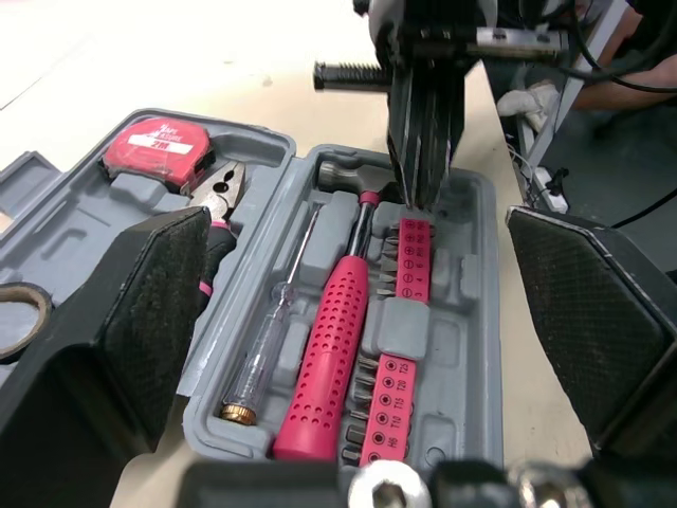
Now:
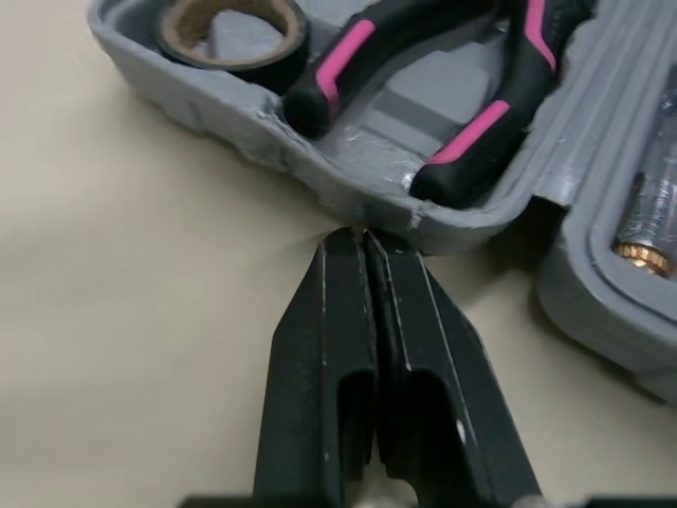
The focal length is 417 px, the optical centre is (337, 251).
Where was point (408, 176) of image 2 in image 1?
hidden
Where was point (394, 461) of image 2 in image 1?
out of view
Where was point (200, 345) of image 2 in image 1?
out of view
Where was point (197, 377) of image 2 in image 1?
out of view
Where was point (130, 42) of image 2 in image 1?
out of view
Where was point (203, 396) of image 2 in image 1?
out of view
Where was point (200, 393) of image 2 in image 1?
out of view
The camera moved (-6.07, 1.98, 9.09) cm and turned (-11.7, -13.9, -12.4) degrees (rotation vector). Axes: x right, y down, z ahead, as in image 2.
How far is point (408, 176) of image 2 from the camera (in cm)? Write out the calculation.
In image 1: hidden, so can't triangulate
Estimated depth ≈ 10.5 cm
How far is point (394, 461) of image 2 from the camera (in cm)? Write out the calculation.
In image 1: out of view, so can't triangulate
Estimated depth ≈ 6.5 cm
